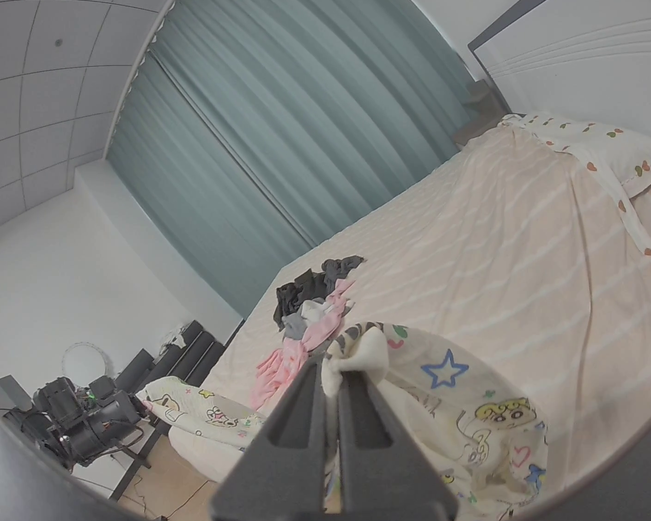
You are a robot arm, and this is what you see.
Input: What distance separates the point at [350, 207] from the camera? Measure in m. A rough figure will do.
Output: 1.81 m
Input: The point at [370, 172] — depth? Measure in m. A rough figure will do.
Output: 1.62 m
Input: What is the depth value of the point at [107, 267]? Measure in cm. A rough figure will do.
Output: 219 cm
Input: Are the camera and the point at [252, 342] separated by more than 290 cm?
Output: No
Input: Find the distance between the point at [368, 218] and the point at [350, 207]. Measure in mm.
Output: 395 mm
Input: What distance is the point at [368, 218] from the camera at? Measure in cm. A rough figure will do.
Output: 146 cm
